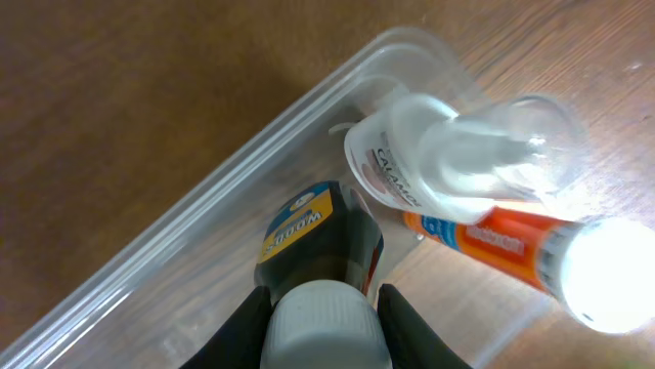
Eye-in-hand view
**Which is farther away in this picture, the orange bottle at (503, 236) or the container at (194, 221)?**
The container

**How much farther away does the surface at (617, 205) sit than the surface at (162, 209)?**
About 43 millimeters

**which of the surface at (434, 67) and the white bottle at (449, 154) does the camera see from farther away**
The surface at (434, 67)

